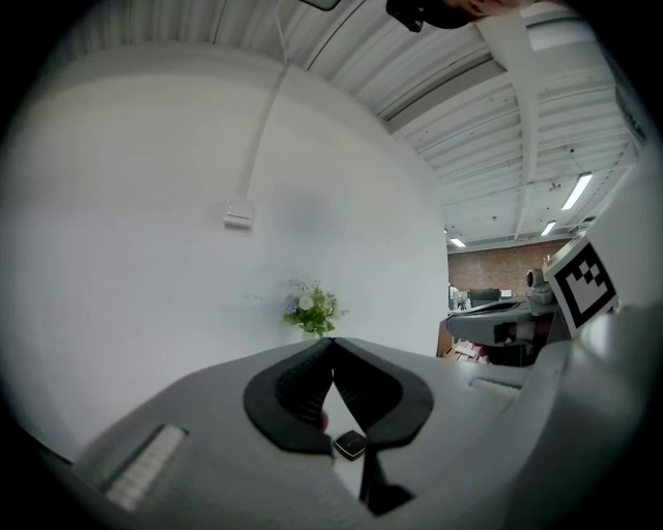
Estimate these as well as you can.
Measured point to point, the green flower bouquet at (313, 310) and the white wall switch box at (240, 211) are 0.37 meters apart.
